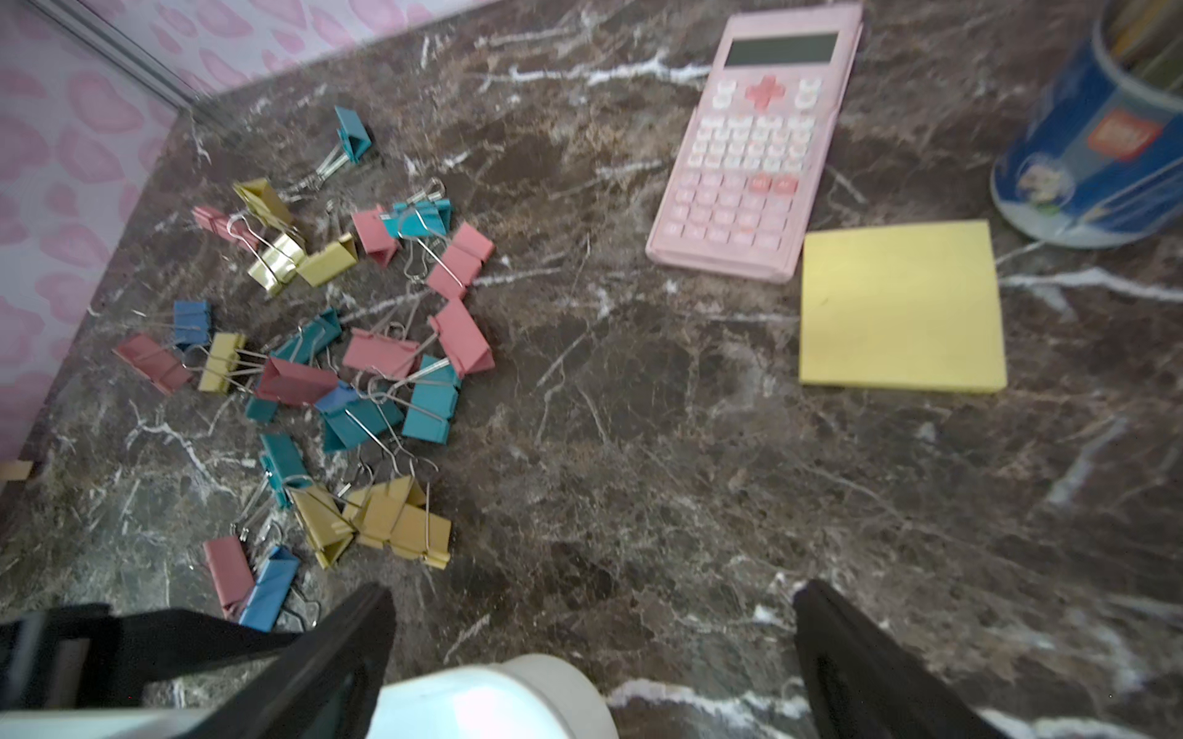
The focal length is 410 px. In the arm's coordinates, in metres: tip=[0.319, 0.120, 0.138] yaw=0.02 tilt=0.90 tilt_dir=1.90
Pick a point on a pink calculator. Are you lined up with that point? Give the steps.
Pink calculator: at (756, 146)
Going straight down, the gripper lands at: (678, 575)
Offset right in the picture: about 0.063 m
Offset up in the picture: about 0.209 m
Picture right, in the arm's axes = (cos(yaw), sin(yaw)) = (cos(0.02), sin(0.02)) = (1.000, 0.020)
Picture up, in the arm's axes = (-sin(yaw), cos(yaw)) = (-0.020, 1.000)
Move = offset right * picture right + offset up * picture up = 0.063 * (1.000, 0.020) + 0.209 * (-0.020, 1.000) = (0.059, 0.210) m
New position = tip + move = (0.319, 0.120) + (0.059, 0.210) = (0.378, 0.330) m
Length of the move = sqrt(0.059^2 + 0.210^2) = 0.218 m
Lined up (within 0.02 m)? 0.218 >= 0.02, so no
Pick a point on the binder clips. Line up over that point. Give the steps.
Binder clips: at (380, 352)
Going straight down, the gripper lands at: (678, 575)
Offset right in the picture: about -0.192 m
Offset up in the picture: about 0.129 m
Picture right, in the arm's axes = (cos(yaw), sin(yaw)) = (cos(0.02), sin(0.02)) = (1.000, 0.020)
Picture up, in the arm's axes = (-sin(yaw), cos(yaw)) = (-0.020, 1.000)
Move = offset right * picture right + offset up * picture up = -0.192 * (1.000, 0.020) + 0.129 * (-0.020, 1.000) = (-0.195, 0.125) m
New position = tip + move = (0.319, 0.120) + (-0.195, 0.125) = (0.124, 0.245) m
Length of the move = sqrt((-0.195)^2 + 0.125^2) = 0.232 m
Already lined up (within 0.02 m)? 0.232 >= 0.02, so no
